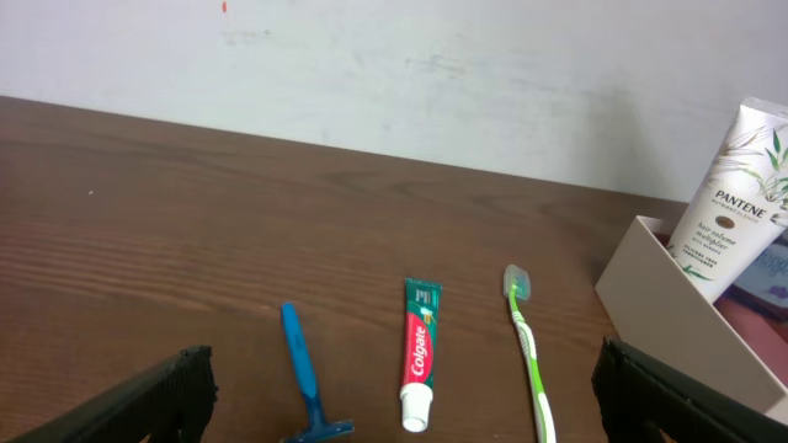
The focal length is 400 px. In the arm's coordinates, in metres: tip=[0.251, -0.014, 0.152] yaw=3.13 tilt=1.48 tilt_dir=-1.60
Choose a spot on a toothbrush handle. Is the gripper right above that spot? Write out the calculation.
Toothbrush handle: pixel (543, 407)
Going straight down, the gripper lands: below the image
Gap right in the image ≈ 0.134 m
Gap up in the image ≈ 0.103 m
Image right, in the arm's axes = (cos(yaw), sin(yaw)) = (cos(3.13), sin(3.13)) = (-1.000, 0.012)
Image up, in the arm's axes = (-sin(yaw), cos(yaw)) = (-0.012, -1.000)
Move = gap right × image right + gap up × image up = 0.134 × (-1.000, 0.012) + 0.103 × (-0.012, -1.000) = (-0.135, -0.101) m
Target = tip + move = (0.251, -0.014) + (-0.135, -0.101) = (0.116, -0.115) m
Length of the move = √((-0.135)² + (-0.101)²) = 0.169 m
Lined up (within 0.02 m)? 0.169 ≥ 0.02, so no
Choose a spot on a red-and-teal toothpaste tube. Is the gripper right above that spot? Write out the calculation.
Red-and-teal toothpaste tube: pixel (422, 291)
Going straight down, the gripper lands: below the image
Gap right in the image ≈ 0.054 m
Gap up in the image ≈ 0.205 m
Image right, in the arm's axes = (cos(yaw), sin(yaw)) = (cos(3.13), sin(3.13)) = (-1.000, 0.012)
Image up, in the arm's axes = (-sin(yaw), cos(yaw)) = (-0.012, -1.000)
Move = gap right × image right + gap up × image up = 0.054 × (-1.000, 0.012) + 0.205 × (-0.012, -1.000) = (-0.056, -0.204) m
Target = tip + move = (0.251, -0.014) + (-0.056, -0.204) = (0.195, -0.218) m
Length of the move = √((-0.056)² + (-0.204)²) = 0.212 m
Lined up (within 0.02 m)? 0.212 ≥ 0.02, so no
